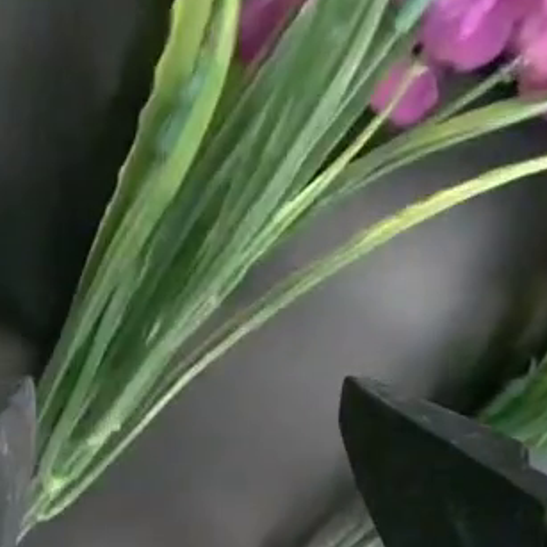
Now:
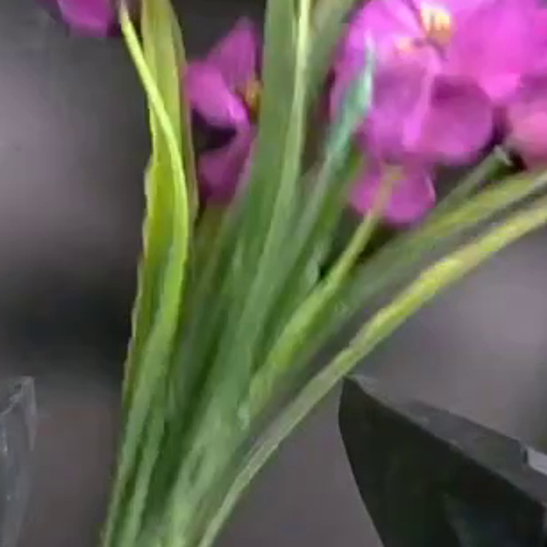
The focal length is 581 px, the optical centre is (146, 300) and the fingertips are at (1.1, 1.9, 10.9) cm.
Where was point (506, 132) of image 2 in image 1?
[517, 51]
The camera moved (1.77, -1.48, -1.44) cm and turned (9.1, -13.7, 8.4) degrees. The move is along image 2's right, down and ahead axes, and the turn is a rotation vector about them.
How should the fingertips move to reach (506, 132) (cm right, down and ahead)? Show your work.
Same point in image 1: (517, 51)
Lens distortion: small
With the camera's turn undone = (517, 51) rotated by (-9.1, 13.7, -8.4) degrees = (672, 50)
Disparity in x = 672 - 506 = 166 px
Pixels from centre = 672 - 146 = 526 px
Depth = (focal length * move right - pixels from centre * move ahead) / disparity = (581 * 1.77 - 526 * (-1.44)) / 166 = (1028.37 - (-757.44)) / 166 = 1785.81 / 166 = 10.8 cm
Right of the camera = (x - centre x) * depth / focal length = (506 - 146) * 10.8 / 581 = 6.7 cm
Down from the camera = (y - centre y) * depth / focal length = (132 - 300) * 10.8 / 581 = -3.1 cm
Offset = (right, down, depth) - fingertips = (6.7, -3.1, 10.8) - (1.1, 1.9, 10.9) = (5.6, -5.0, -0.1) cm
Would the fingertips close on that exact spot? no
